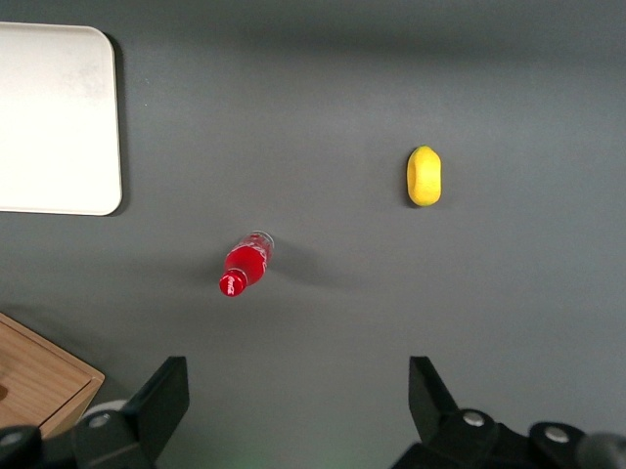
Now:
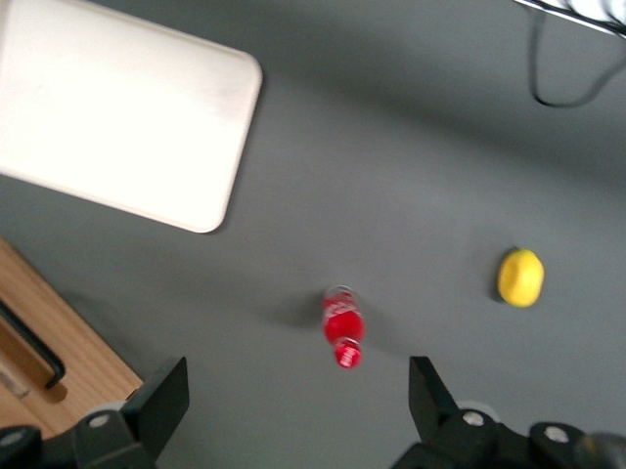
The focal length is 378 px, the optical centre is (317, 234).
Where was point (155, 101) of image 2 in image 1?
[22, 99]
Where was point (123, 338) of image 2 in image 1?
[69, 335]
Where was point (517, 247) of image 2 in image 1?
[417, 147]
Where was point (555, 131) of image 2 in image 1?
[419, 18]
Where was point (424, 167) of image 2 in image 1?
[299, 91]
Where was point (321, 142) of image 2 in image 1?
[191, 95]
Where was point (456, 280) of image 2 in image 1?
[365, 197]
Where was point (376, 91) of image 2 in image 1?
[228, 29]
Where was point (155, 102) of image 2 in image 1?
[23, 100]
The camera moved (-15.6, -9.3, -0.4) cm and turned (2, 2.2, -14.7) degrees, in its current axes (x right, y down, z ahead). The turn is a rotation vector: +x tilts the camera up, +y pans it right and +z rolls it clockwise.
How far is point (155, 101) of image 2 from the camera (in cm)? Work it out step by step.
Match in image 1: (22, 99)
Lens distortion: small
Without the rotation = (22, 99) rotated by (-2, -2.2, 14.7) degrees = (46, 37)
Shift in x = 46 - 155 = -109 px
Pixels from centre = 46 - 317 = -271 px
Depth = (focal length × move right - pixels from centre × move ahead) / shift = (378 × (-15.6) - (-271) × (-0.4)) / (-109) = (-5896.8 - 108.4) / (-109) = -6005.2 / (-109) = 55.1 cm
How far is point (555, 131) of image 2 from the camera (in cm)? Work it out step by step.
Match in image 1: (419, 18)
Lens distortion: small
Without the rotation = (419, 18) rotated by (-2, -2.2, 14.7) degrees = (450, 67)
Shift in x = 450 - 555 = -105 px
Pixels from centre = 450 - 317 = 133 px
Depth = (focal length × move right - pixels from centre × move ahead) / shift = (378 × (-15.6) - 133 × (-0.4)) / (-105) = (-5896.8 - (-53.2)) / (-105) = -5843.6 / (-105) = 55.7 cm
